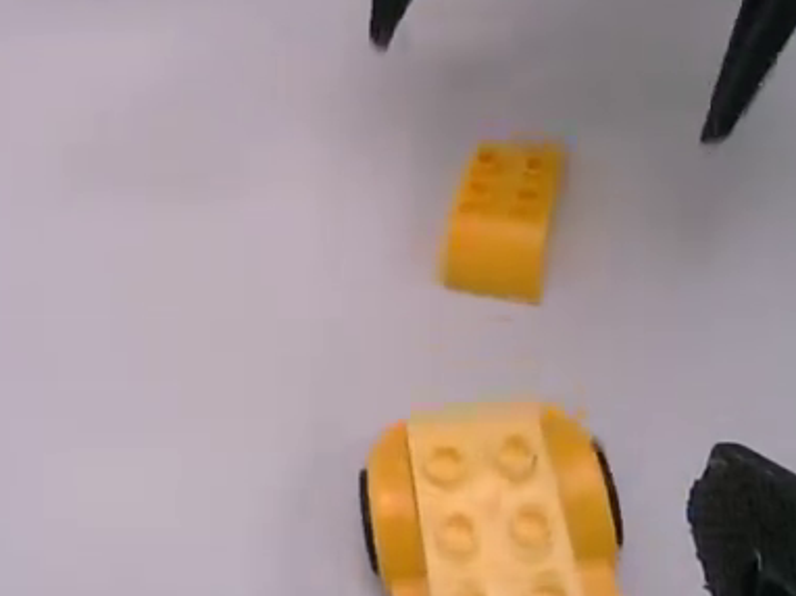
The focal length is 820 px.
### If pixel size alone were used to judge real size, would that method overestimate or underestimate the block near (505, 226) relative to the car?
underestimate

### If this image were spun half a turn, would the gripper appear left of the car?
no

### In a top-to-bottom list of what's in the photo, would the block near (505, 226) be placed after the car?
no

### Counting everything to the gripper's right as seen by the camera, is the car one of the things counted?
yes

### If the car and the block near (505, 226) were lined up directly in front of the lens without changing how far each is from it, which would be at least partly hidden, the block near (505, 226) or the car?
the block

